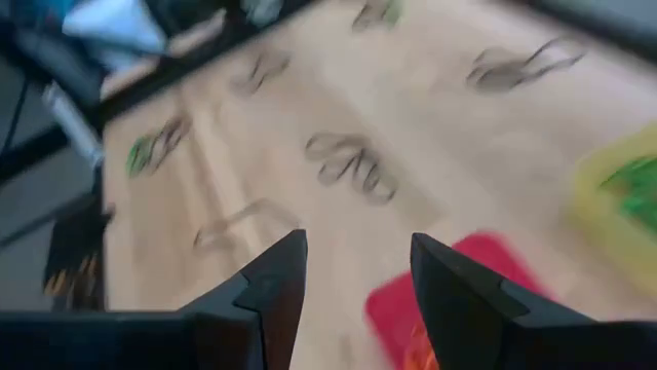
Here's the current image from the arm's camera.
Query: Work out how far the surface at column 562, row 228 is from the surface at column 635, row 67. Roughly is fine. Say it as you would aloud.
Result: twenty-four centimetres
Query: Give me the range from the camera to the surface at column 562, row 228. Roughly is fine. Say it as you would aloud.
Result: thirty-two centimetres
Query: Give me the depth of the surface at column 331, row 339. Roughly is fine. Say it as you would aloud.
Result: thirty-three centimetres
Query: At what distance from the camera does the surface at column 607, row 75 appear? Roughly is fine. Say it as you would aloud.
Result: thirty-nine centimetres
